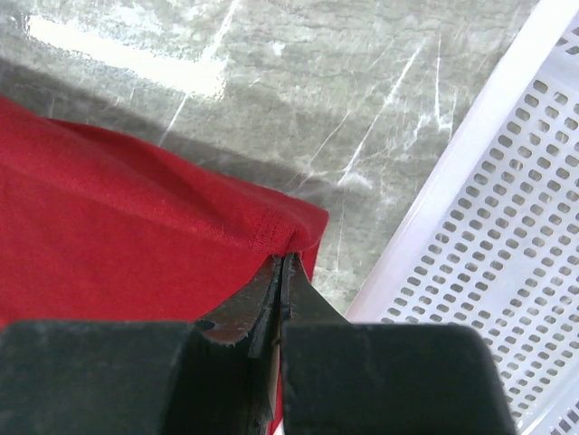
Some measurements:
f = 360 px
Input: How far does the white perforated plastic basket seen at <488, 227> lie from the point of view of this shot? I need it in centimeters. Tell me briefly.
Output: 25.6 cm, roughly.
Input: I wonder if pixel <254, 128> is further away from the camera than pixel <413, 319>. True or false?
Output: false
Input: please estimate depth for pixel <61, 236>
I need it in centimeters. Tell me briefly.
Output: Roughly 26.3 cm.
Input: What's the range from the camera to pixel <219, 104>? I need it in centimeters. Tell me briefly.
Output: It's about 23.6 cm away.
